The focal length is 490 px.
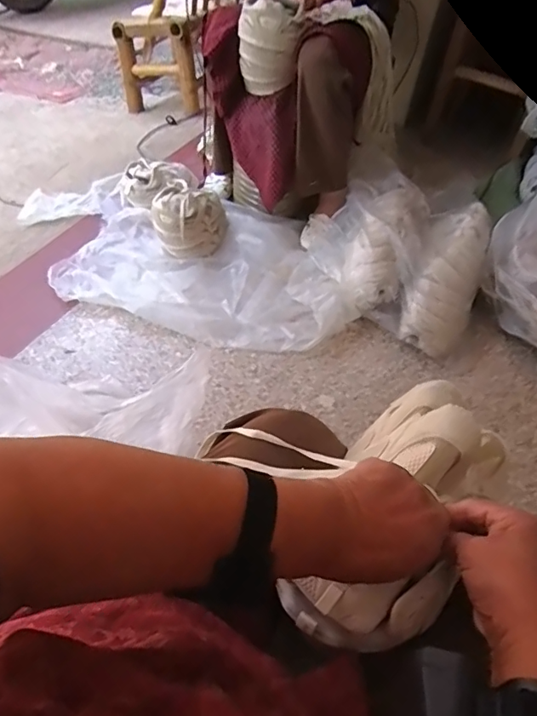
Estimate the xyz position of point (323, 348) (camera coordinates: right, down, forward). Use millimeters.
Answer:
(124, -19, 1125)

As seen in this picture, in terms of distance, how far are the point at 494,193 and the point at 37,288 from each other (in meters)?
1.311

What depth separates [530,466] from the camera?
983 millimetres

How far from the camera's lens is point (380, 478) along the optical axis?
342mm

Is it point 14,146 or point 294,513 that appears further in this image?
point 14,146

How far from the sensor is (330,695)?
35.7 centimetres

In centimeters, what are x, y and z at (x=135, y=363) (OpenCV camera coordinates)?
(-29.1, 1.3, 107.7)

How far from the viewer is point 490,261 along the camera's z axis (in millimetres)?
1172

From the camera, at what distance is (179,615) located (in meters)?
0.364

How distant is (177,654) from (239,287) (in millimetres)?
961

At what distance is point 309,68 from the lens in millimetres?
1042

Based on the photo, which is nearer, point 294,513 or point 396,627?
point 294,513

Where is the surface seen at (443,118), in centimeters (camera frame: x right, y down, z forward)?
(52.5, -71.4, 154.1)

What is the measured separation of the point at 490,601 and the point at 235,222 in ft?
3.804

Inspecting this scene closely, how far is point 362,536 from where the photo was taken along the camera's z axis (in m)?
0.326

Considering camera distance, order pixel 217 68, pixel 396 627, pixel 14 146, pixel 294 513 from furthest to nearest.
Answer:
pixel 14 146
pixel 217 68
pixel 396 627
pixel 294 513

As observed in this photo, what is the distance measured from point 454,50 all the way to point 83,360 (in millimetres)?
1321

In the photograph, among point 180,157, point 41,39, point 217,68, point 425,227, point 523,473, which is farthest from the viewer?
point 41,39

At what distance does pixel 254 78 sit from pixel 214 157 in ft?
0.853

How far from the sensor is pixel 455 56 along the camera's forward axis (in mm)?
1462

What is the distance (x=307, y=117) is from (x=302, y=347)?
503 millimetres

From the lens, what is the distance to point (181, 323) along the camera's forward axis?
44.78 inches

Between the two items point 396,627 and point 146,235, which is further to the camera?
point 146,235
